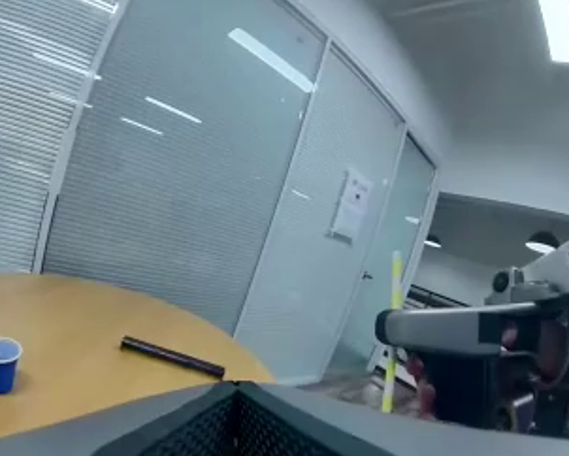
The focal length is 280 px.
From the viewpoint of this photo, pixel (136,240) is 1.131 m away.
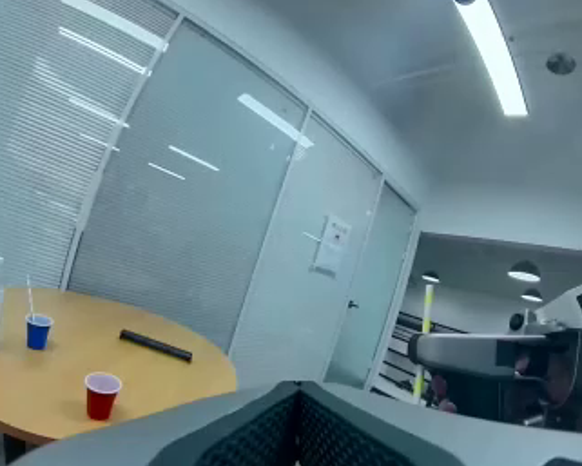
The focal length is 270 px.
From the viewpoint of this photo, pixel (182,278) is 1.558 m away.
